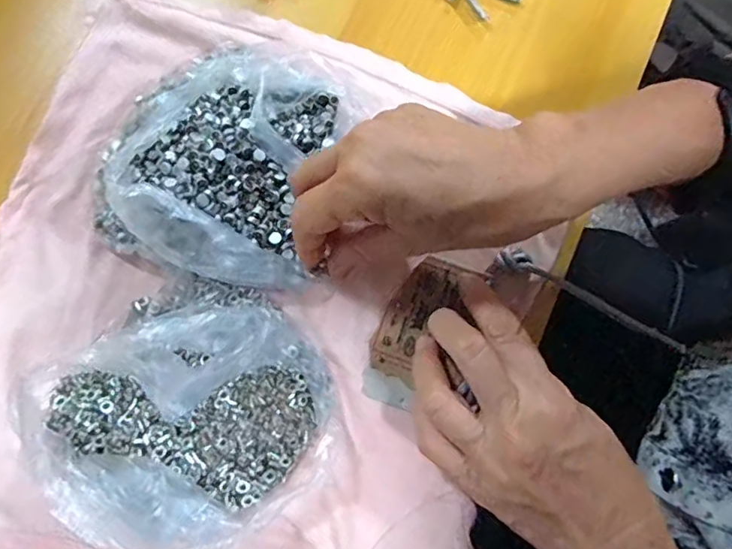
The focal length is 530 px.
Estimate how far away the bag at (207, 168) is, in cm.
29.0
